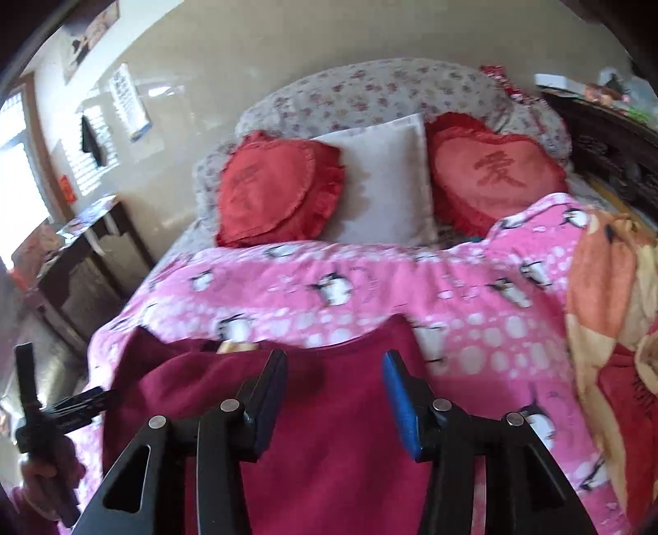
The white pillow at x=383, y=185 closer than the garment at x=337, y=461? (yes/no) no
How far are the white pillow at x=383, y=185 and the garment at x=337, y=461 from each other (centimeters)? The distance is about 55.7 cm.
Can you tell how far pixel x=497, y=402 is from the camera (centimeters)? It's roughly 14.7 cm from the lens.
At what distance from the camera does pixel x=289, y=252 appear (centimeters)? Depth: 35.5 cm.
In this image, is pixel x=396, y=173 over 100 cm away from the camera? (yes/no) no
